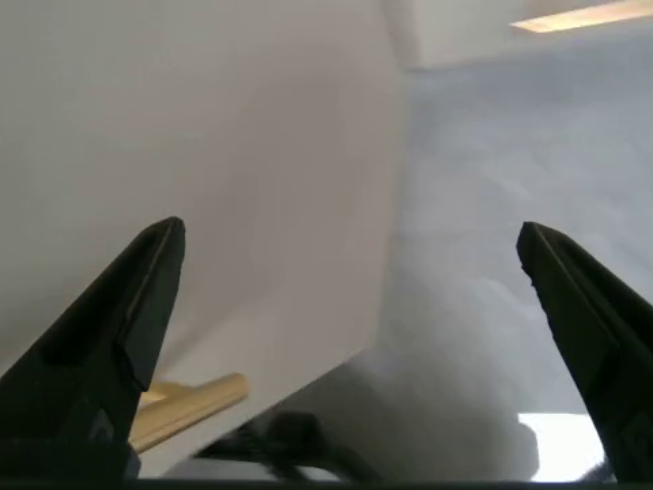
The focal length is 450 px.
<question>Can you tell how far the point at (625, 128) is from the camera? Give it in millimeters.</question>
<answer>634</answer>
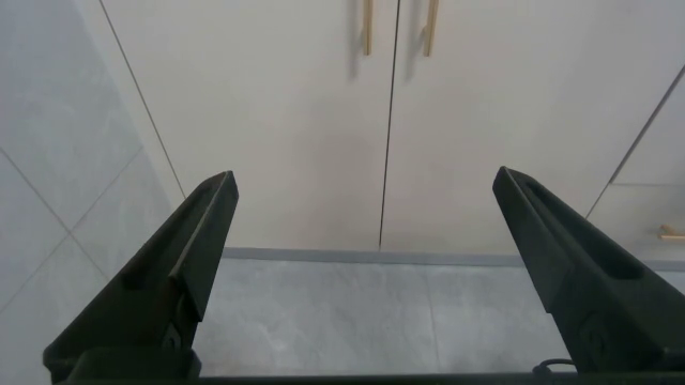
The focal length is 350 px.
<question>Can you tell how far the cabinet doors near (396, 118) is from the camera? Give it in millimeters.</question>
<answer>547</answer>
